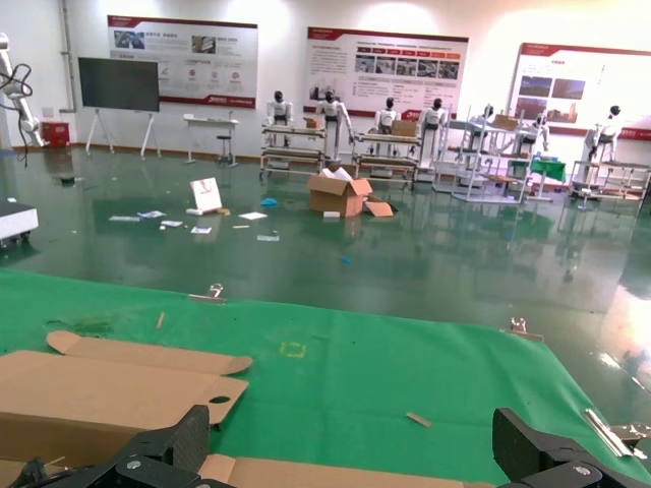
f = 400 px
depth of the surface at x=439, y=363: 62.6 cm.
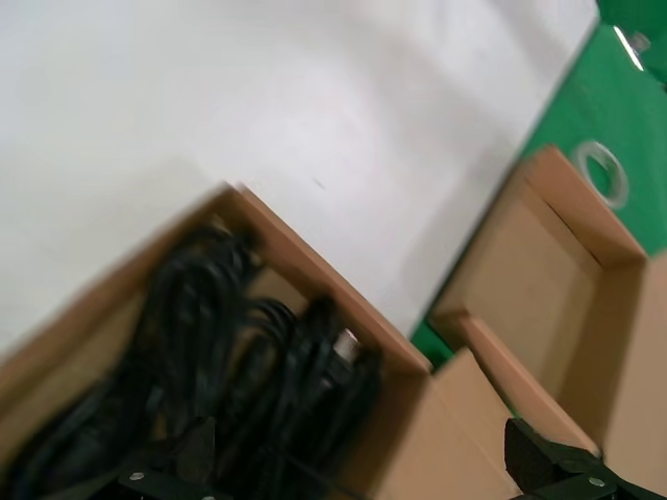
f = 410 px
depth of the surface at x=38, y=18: 27.7 cm.
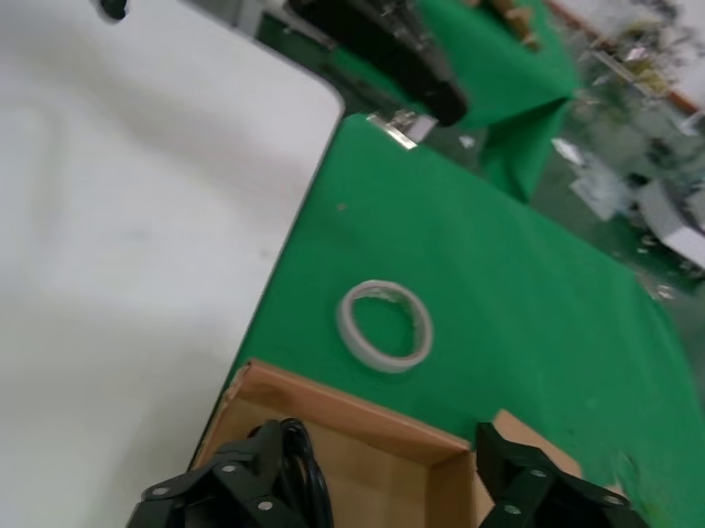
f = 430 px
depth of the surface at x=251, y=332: 34.4 cm.
